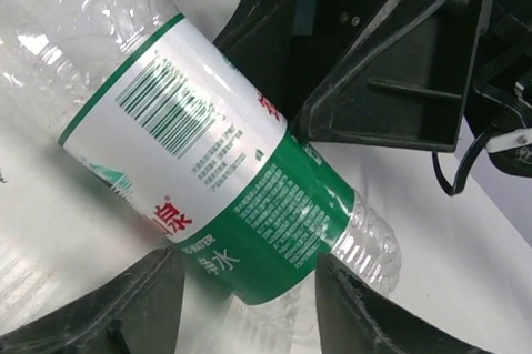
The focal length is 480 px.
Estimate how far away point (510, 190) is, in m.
0.773
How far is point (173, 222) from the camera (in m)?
0.158
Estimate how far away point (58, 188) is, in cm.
16.7
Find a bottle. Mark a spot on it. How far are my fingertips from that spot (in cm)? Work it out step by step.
Where the fingertips would meet: pixel (245, 259), depth ≈ 14.9 cm
Bottle: pixel (79, 39), depth ≈ 14.5 cm
Ahead = object depth - fingertip depth = 14.5 - 14.9 = -0.4 cm
Right of the fingertips ≈ -5.0 cm
Down from the fingertips ≈ -6.7 cm
Total distance = sqrt(ahead^2 + right^2 + down^2) = sqrt((-0.4)^2 + (-5.0)^2 + (-6.7)^2) = 8.4 cm
